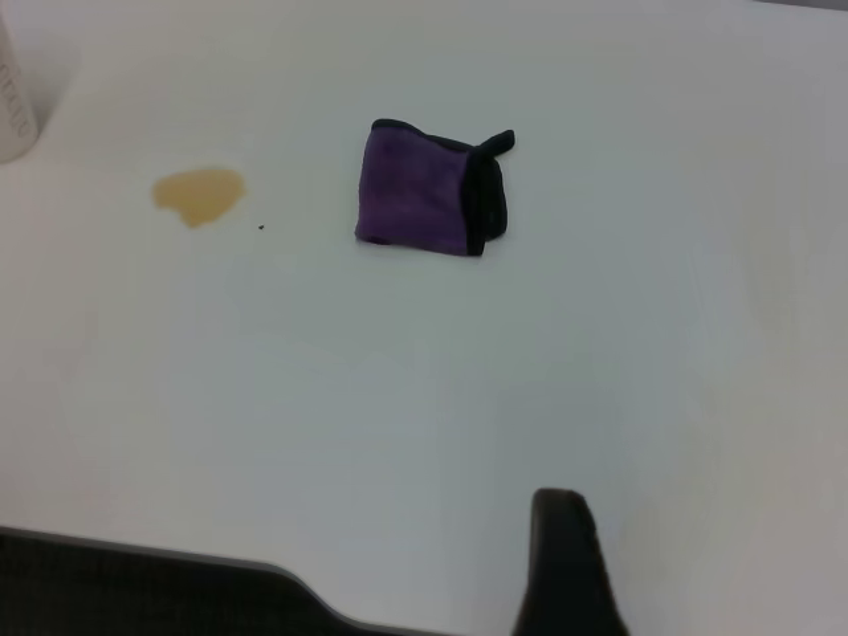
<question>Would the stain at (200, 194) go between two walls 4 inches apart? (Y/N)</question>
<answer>Y</answer>
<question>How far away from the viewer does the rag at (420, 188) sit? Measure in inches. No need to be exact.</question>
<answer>Somewhere near 24 inches.</answer>
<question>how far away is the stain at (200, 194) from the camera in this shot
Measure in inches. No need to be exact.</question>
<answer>That's 24 inches.</answer>
